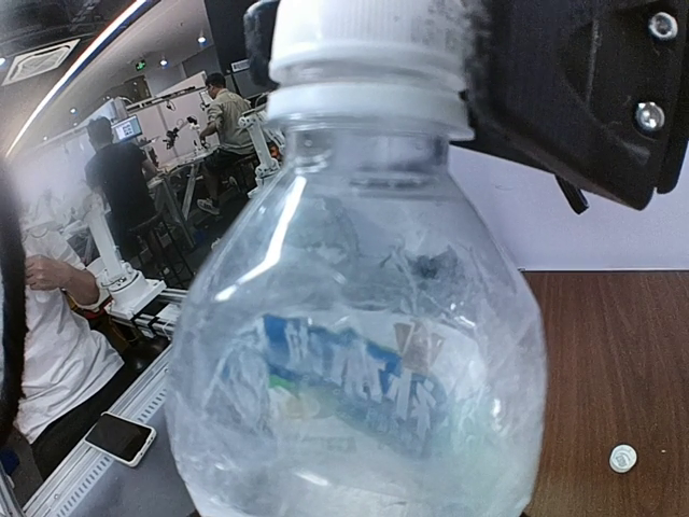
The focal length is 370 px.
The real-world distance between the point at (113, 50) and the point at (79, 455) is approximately four hundred eighty-seven centimetres.
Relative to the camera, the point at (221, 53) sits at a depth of sixty-eight centimetres.
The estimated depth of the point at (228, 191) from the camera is three hundred sixty-one centimetres.
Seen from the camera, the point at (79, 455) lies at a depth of forty-seven centimetres.
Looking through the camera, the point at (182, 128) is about three hundred eleven centimetres away.
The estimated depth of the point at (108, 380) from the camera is seventy-six centimetres.
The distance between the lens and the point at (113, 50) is three hundred forty-three centimetres.
